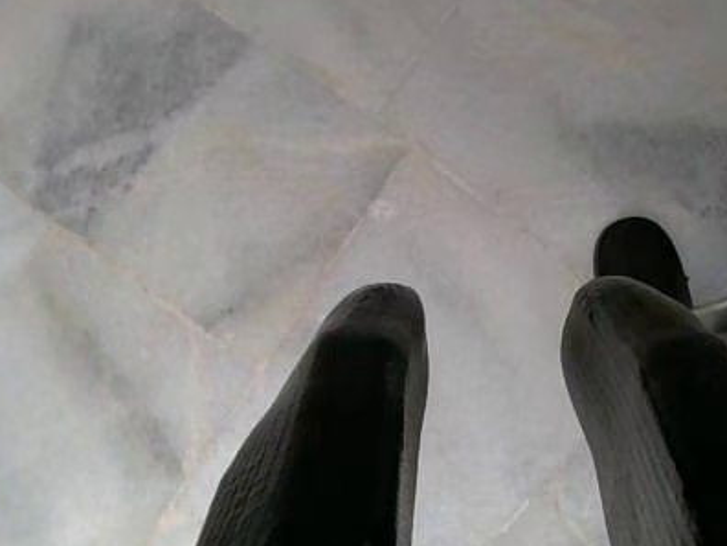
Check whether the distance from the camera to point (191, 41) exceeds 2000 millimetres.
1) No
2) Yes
1
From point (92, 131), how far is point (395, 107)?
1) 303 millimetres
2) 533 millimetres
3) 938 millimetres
1
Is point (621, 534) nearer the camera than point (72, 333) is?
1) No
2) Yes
2
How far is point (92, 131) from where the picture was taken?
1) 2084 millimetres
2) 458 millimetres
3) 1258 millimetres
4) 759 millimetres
4
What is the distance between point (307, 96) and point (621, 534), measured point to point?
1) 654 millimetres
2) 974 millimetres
1
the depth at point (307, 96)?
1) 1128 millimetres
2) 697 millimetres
2
